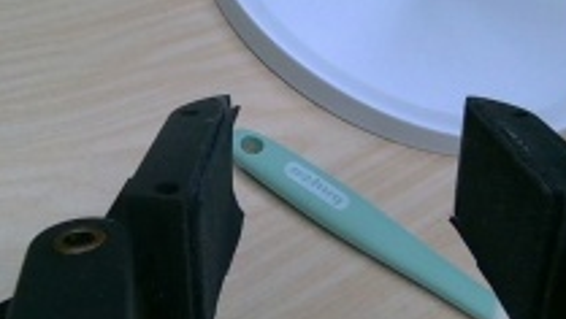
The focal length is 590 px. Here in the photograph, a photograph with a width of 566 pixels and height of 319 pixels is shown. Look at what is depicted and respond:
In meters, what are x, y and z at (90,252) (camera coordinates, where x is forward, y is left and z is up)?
(0.072, 0.023, -0.011)

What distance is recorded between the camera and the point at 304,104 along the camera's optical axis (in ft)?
0.748

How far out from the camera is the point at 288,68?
0.228 meters

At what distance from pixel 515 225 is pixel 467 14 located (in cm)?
20.9

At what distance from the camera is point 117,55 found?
21.8 centimetres

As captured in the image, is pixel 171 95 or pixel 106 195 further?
pixel 171 95

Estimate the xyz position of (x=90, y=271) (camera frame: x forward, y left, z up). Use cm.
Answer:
(6.9, 2.2, -1.3)

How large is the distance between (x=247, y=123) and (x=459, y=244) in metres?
0.088

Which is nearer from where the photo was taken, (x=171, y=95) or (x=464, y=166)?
(x=464, y=166)

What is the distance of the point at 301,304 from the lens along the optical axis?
180 mm

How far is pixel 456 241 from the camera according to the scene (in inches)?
8.23

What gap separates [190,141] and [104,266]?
2.8 centimetres

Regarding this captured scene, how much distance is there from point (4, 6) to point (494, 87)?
0.197m

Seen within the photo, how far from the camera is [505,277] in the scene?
0.302 feet

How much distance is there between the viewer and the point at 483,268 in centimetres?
10.0

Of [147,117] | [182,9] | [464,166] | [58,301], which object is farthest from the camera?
[182,9]

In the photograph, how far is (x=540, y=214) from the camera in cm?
8.0

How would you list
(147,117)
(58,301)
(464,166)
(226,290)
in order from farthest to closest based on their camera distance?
1. (147,117)
2. (226,290)
3. (464,166)
4. (58,301)

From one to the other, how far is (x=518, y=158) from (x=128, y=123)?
0.477 feet

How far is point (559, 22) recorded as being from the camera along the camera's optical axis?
0.291m

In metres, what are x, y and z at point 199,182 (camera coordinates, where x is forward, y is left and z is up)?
(0.083, 0.012, -0.003)

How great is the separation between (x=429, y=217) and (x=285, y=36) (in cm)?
8.9

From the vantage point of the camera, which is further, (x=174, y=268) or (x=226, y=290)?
(x=226, y=290)
